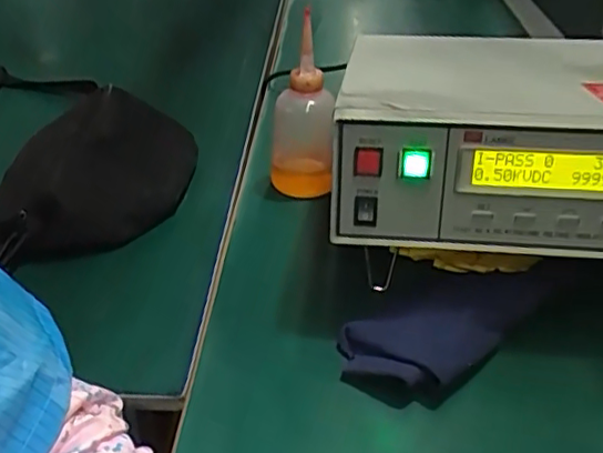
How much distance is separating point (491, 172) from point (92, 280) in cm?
33.2

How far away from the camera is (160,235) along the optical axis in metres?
0.611

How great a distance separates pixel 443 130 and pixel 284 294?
18.7 centimetres

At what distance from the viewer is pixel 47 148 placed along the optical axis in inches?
23.26

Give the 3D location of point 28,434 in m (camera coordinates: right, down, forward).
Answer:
(-0.123, 0.093, 0.297)

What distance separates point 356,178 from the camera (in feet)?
1.425

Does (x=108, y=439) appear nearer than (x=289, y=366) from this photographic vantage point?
Yes

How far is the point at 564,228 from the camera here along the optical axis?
428mm

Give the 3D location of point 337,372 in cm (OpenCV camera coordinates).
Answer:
(2.4, 9.8, 44.7)

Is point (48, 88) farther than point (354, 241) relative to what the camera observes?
Yes

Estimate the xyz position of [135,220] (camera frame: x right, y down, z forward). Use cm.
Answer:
(-14.7, -0.5, 58.4)

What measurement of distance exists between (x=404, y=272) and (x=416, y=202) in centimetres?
12.1

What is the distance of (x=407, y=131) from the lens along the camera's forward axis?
1.367 feet

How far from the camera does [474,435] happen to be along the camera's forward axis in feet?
1.333

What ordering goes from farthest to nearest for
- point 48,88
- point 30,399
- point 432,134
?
1. point 48,88
2. point 432,134
3. point 30,399

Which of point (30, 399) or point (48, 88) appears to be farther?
point (48, 88)

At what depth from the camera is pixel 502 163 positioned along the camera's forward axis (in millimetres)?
423

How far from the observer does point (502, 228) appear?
43.5 centimetres

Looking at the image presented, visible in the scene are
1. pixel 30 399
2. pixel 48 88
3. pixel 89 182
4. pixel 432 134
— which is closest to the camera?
pixel 30 399

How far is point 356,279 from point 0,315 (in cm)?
30.0

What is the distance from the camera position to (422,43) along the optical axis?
2.394 ft

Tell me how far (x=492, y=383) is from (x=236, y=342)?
182 millimetres

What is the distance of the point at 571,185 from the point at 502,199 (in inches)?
1.74
